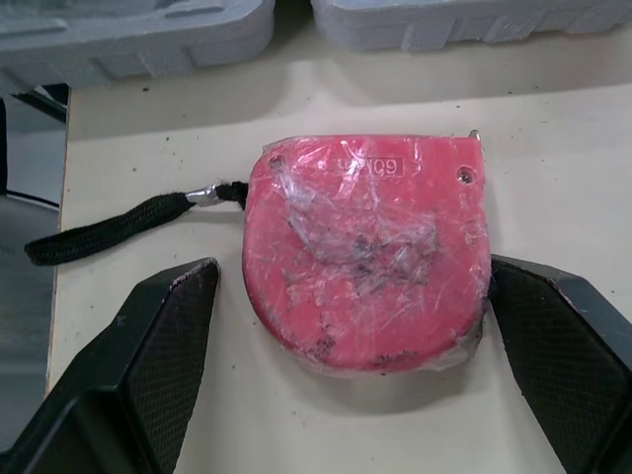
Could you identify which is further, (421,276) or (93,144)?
(93,144)

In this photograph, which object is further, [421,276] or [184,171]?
[184,171]

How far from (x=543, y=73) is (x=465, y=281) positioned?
72 mm

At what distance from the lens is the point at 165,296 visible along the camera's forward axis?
0.071 metres

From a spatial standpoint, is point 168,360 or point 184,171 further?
point 184,171

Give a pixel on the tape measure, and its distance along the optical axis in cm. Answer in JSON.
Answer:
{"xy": [366, 247], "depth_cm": 8.3}

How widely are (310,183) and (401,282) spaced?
1.17 inches

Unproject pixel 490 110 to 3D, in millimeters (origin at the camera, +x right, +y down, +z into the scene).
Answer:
(49, -36, 108)

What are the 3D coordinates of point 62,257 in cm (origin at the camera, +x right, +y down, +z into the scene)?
(-6.6, 0.5, 9.9)

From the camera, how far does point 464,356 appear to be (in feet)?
0.285

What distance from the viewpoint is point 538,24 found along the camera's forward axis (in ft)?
0.356

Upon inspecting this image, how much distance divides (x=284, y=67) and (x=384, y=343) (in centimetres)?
8.2

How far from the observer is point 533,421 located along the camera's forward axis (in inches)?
3.41

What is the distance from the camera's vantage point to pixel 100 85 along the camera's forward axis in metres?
0.114

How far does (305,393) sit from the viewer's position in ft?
0.294

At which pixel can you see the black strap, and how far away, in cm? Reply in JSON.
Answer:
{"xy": [119, 228], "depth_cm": 10.1}

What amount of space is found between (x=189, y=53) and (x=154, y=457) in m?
0.095

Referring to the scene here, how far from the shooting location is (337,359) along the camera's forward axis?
7.8 cm

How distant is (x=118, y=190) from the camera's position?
0.104 metres
